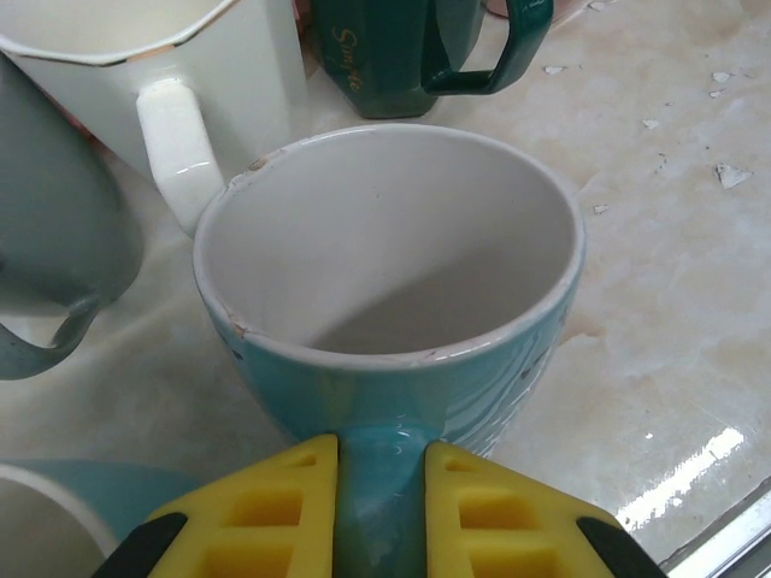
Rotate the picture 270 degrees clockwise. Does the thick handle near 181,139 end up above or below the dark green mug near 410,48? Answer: Below.
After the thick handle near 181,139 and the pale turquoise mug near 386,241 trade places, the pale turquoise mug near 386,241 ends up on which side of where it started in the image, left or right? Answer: Left.
